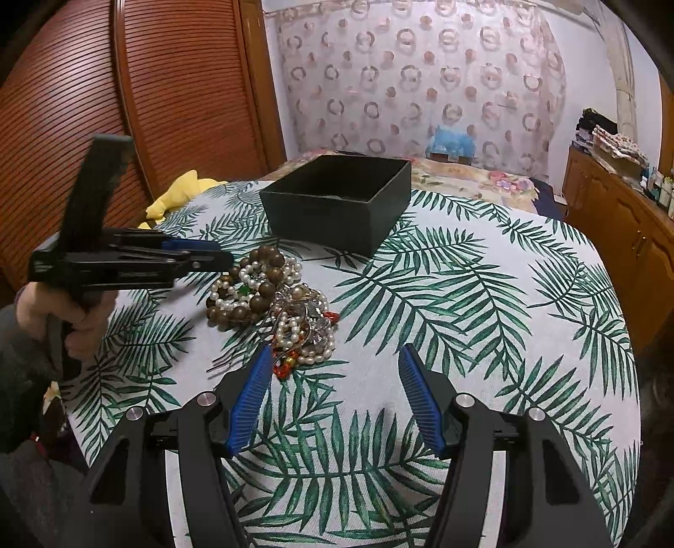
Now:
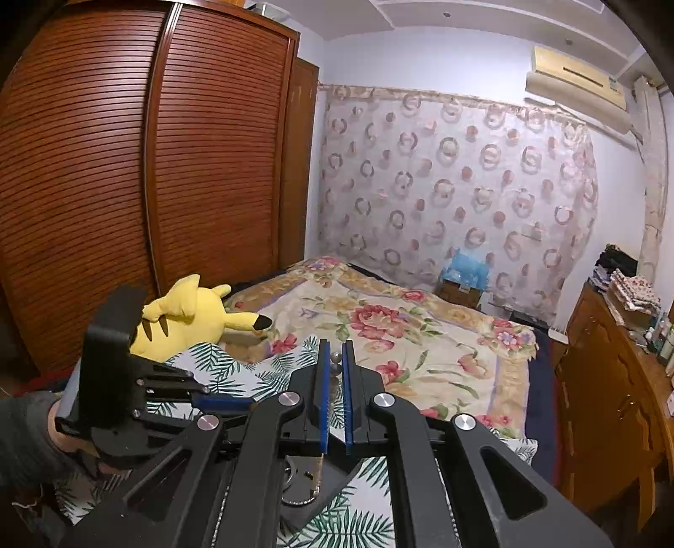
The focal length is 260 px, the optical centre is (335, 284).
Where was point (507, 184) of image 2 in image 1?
[471, 61]
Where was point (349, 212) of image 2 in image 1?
[324, 115]
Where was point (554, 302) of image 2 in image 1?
[544, 164]
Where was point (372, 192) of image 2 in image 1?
[341, 91]
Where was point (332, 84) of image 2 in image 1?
[278, 10]
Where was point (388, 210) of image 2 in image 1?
[361, 104]
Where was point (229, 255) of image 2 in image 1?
[219, 163]
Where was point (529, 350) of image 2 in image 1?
[530, 193]
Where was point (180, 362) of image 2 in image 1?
[195, 203]
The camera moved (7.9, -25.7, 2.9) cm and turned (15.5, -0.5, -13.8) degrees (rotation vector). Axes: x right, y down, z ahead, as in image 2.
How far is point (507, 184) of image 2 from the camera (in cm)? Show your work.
In image 1: (471, 61)
Lens distortion: too large to triangulate
Estimated depth ≈ 146.2 cm
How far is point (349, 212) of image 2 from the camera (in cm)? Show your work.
In image 1: (324, 115)
Lens distortion: too large to triangulate
Estimated depth ≈ 221.0 cm
